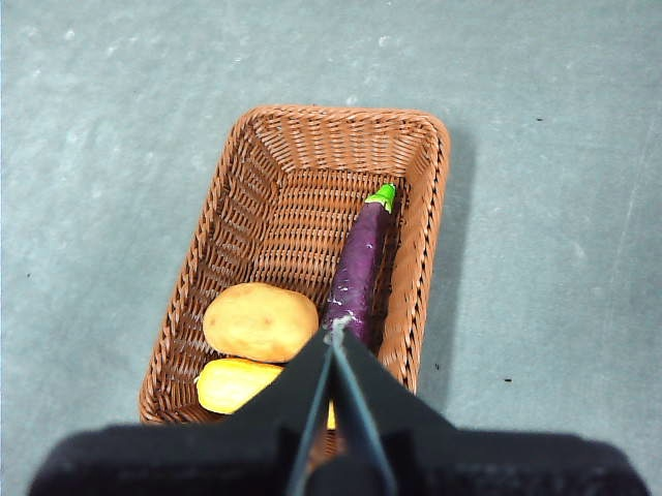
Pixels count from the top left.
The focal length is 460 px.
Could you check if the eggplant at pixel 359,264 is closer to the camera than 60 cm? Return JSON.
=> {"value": true}
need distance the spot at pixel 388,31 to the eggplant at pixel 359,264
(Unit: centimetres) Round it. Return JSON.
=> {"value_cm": 30}
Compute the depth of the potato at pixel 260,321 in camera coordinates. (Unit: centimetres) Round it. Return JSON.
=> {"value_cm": 33}
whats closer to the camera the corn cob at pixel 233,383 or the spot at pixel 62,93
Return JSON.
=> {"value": "corn cob at pixel 233,383"}
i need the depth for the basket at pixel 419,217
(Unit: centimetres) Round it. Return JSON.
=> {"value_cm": 36}
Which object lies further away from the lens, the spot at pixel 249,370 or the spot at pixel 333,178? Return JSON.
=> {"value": "spot at pixel 333,178"}
